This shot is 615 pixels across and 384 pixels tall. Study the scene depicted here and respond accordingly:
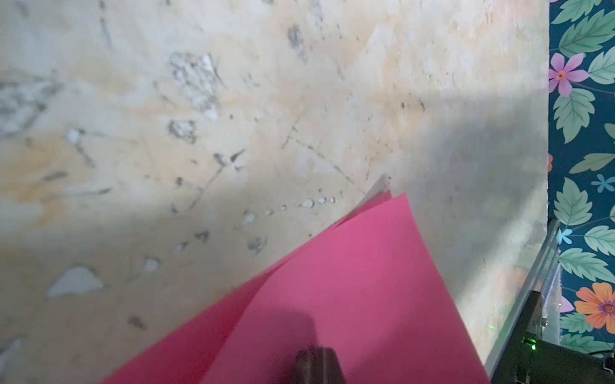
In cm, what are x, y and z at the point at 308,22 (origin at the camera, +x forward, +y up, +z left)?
(9.7, 5.3, -0.1)

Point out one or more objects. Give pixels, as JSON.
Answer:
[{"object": "pink square paper", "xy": [358, 280]}]

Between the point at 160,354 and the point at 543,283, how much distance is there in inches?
18.76

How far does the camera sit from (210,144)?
0.076 metres

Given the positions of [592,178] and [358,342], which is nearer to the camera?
[358,342]

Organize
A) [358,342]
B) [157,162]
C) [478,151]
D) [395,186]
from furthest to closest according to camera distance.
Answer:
[478,151] → [395,186] → [358,342] → [157,162]

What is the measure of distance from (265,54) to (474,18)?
181 mm

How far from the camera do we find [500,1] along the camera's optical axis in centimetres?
22.9

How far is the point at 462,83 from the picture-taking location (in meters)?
0.183

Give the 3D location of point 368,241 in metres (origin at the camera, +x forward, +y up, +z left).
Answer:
(0.112, -0.019, -0.024)

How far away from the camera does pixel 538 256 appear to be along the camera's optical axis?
14.28 inches

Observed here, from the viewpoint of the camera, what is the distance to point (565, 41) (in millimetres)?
446

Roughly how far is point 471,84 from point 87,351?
230mm

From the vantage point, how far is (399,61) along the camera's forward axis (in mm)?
134

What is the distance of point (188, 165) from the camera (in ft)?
0.238

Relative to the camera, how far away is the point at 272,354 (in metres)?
0.083

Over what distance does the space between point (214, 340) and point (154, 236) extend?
0.098 feet

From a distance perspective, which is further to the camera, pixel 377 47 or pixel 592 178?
pixel 592 178
